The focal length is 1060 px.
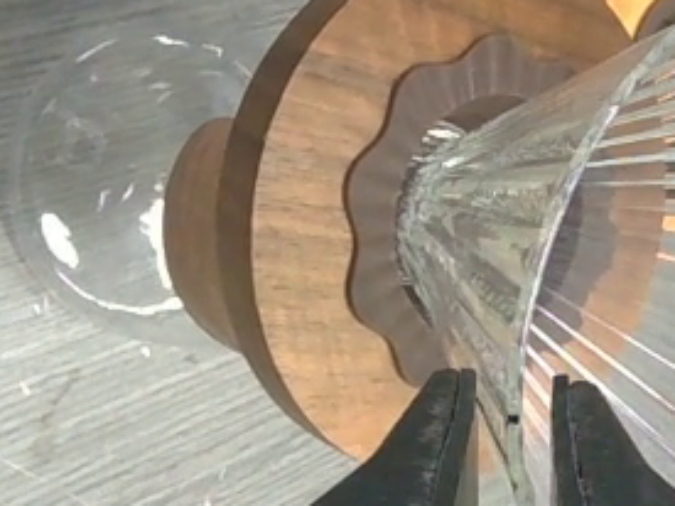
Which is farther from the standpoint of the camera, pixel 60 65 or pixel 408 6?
pixel 60 65

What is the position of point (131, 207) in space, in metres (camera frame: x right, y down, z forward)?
(-0.056, -0.013, 0.313)

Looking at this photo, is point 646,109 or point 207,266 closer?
point 646,109

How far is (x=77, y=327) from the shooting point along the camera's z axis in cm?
31.0

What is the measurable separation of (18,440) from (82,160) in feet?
0.26

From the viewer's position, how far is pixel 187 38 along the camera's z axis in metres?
0.31

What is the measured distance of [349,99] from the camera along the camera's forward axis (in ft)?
0.57

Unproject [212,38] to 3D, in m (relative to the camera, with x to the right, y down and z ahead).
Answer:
(-0.034, -0.062, 0.318)

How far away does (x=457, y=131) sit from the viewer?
0.19 meters

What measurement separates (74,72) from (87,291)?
6.0 cm

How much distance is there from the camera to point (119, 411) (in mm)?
322

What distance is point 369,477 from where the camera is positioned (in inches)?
4.09

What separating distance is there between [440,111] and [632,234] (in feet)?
0.15

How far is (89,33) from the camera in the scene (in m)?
0.30

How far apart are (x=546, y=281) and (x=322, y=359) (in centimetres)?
5.2

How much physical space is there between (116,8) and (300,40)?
0.471 ft

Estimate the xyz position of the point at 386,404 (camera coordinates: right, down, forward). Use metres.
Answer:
(0.009, 0.027, 0.187)

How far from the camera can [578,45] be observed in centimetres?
19.8

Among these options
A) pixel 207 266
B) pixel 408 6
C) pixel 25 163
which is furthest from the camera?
pixel 25 163

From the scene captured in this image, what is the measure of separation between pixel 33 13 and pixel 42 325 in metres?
0.08

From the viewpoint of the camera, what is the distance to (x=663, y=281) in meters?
0.20

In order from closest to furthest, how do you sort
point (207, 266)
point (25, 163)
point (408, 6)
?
point (408, 6) < point (207, 266) < point (25, 163)

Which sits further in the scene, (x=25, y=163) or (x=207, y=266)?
(x=25, y=163)
